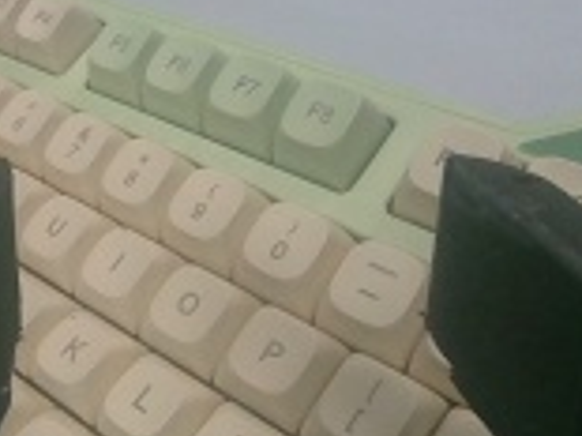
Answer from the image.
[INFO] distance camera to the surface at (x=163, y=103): 181 mm
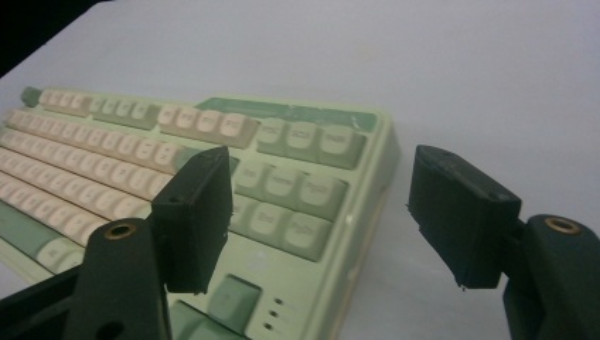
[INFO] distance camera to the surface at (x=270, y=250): 136 mm
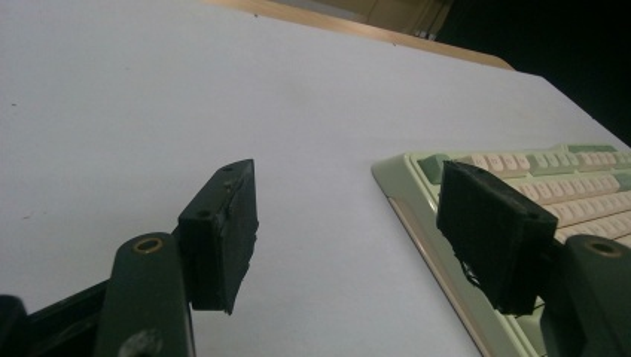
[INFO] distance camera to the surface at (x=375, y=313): 162 mm
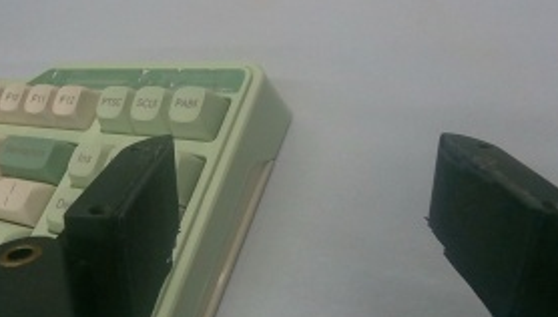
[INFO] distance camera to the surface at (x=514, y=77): 172 mm
